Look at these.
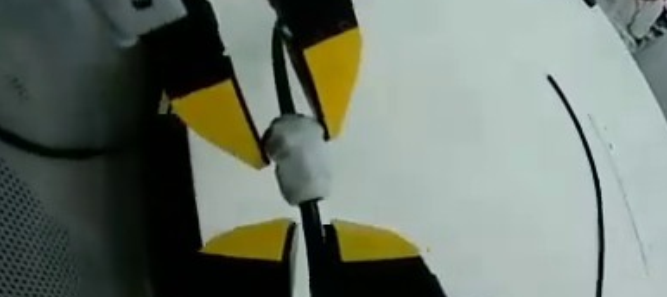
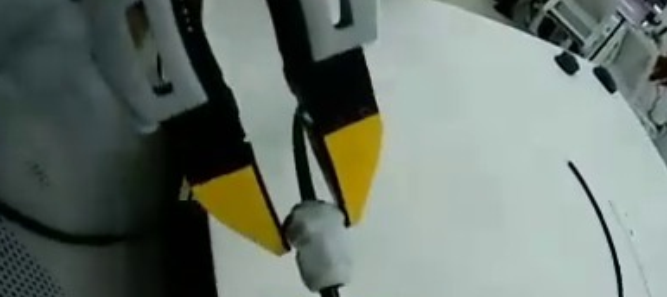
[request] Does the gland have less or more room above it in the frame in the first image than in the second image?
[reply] less
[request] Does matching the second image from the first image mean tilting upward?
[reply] yes
